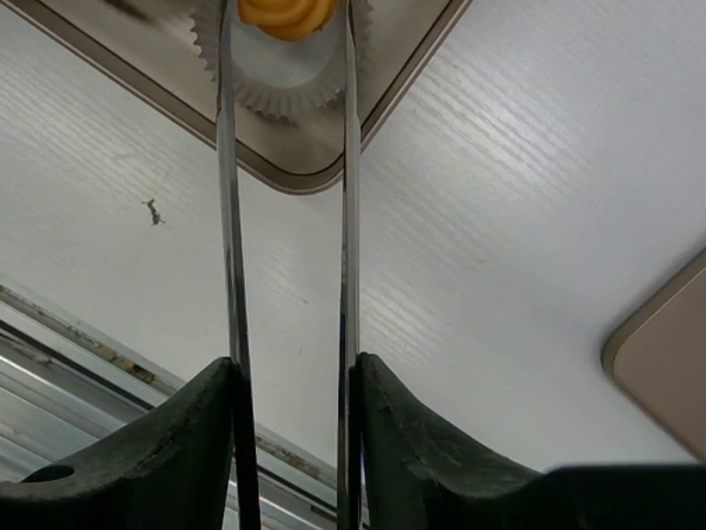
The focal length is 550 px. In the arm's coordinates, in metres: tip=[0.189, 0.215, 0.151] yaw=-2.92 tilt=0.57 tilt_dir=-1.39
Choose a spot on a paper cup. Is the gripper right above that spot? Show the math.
Paper cup: pixel (284, 79)
Spot straight below the gripper: (300, 256)
Error right in the picture ~ -0.006 m
Error up in the picture ~ 0.080 m
Picture right, in the arm's axes = (cos(yaw), sin(yaw)) = (cos(-2.92), sin(-2.92)) = (-0.976, -0.220)
Picture up, in the arm's axes = (-sin(yaw), cos(yaw)) = (0.220, -0.976)
Move = error right * picture right + error up * picture up = -0.006 * (-0.976, -0.220) + 0.080 * (0.220, -0.976) = (0.023, -0.077) m
New position = tip + move = (0.189, 0.215) + (0.023, -0.077) = (0.212, 0.138) m
Length of the move = sqrt(0.023**2 + (-0.077)**2) = 0.080 m
Lined up (within 0.02 m)? 0.080 >= 0.02, so no
